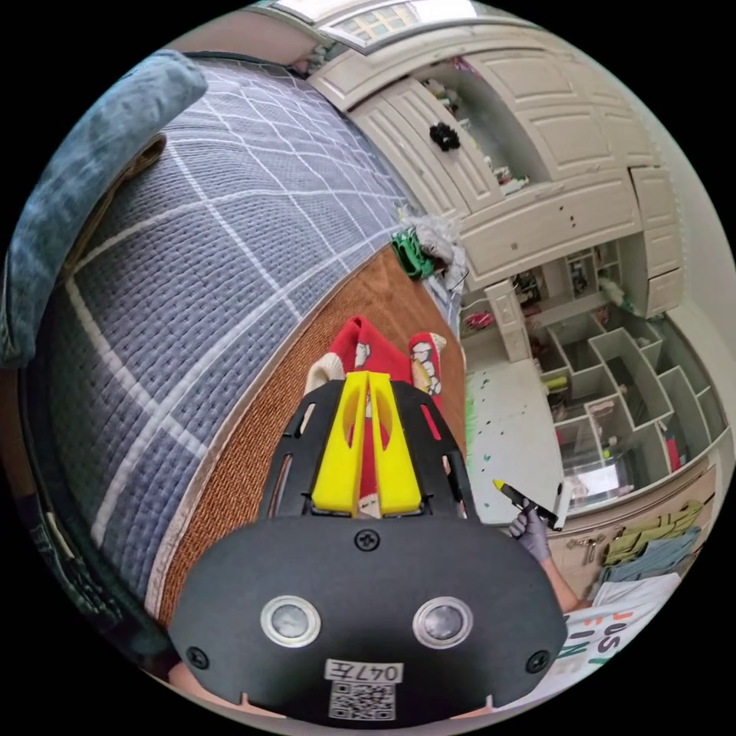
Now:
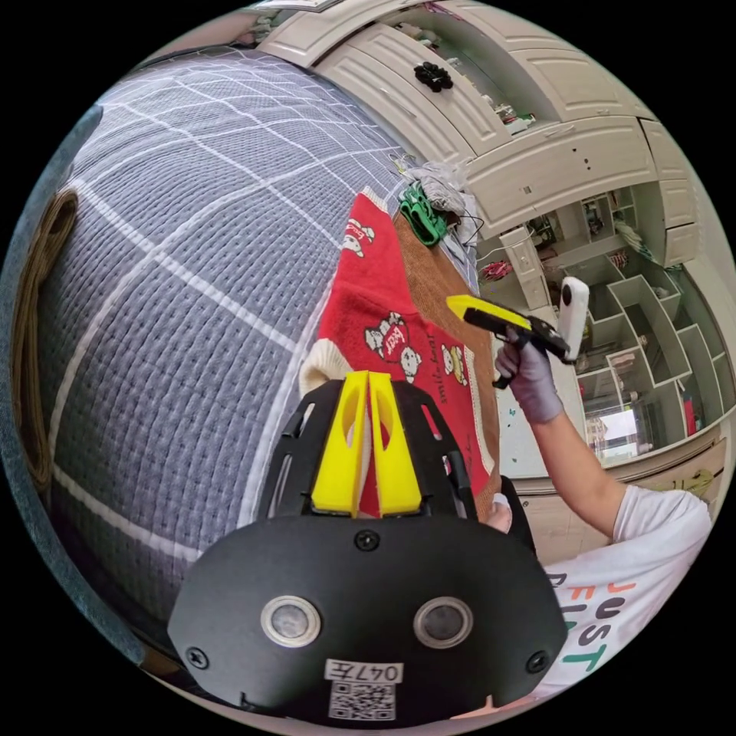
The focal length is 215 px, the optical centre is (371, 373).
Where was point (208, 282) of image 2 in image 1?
[235, 231]
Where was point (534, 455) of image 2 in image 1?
[506, 502]
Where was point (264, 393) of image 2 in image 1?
[248, 305]
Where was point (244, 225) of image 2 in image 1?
[267, 211]
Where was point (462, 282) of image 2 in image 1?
[440, 317]
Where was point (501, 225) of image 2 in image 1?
[487, 278]
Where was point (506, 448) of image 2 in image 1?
[479, 493]
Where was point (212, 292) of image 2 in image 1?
[236, 237]
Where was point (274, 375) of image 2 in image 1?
[259, 298]
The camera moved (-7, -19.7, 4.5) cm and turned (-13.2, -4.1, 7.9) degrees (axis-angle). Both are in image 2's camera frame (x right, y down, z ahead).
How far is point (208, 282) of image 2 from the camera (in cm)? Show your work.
Match in image 1: (235, 231)
Lens distortion: too large to triangulate
Depth ≈ 24.3 cm
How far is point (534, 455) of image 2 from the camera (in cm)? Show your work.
Match in image 1: (506, 502)
Lens distortion: too large to triangulate
Depth ≈ 195.1 cm
